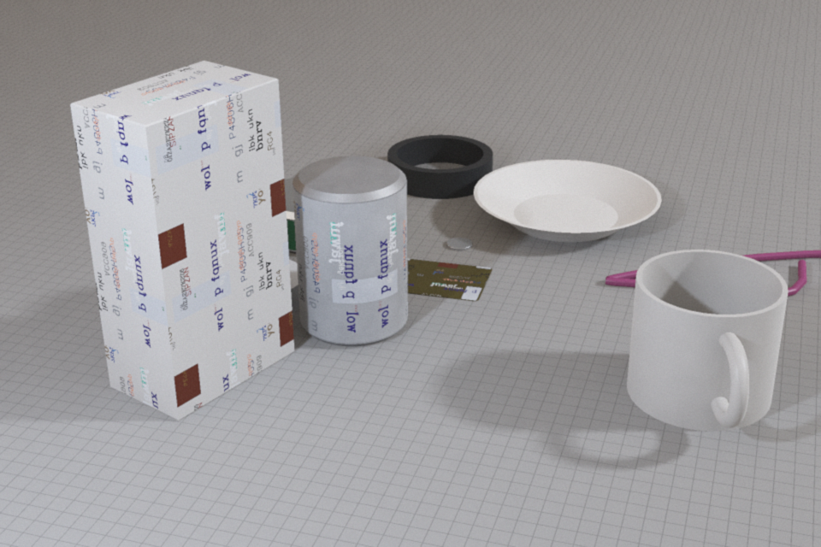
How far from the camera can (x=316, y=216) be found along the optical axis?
75.7cm

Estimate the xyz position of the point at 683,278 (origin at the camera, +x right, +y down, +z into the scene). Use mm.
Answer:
(172, 3, 756)

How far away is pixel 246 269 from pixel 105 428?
0.415 ft

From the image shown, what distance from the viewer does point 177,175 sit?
2.180ft

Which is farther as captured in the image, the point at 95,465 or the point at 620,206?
the point at 620,206

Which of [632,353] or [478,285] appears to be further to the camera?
[478,285]

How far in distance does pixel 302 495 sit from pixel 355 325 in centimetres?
15.9

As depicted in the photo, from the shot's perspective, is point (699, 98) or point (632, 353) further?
point (699, 98)

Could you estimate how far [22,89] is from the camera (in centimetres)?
129.6

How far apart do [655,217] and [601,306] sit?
166 millimetres

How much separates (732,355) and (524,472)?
0.13 metres

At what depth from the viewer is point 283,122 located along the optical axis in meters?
1.19

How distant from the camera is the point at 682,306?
76.5cm

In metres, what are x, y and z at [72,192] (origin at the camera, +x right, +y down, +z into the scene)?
(-0.293, -0.070, 1.038)

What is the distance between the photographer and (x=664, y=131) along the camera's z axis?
3.817 feet

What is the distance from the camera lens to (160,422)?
71.9 centimetres

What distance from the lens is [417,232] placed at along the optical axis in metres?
0.96
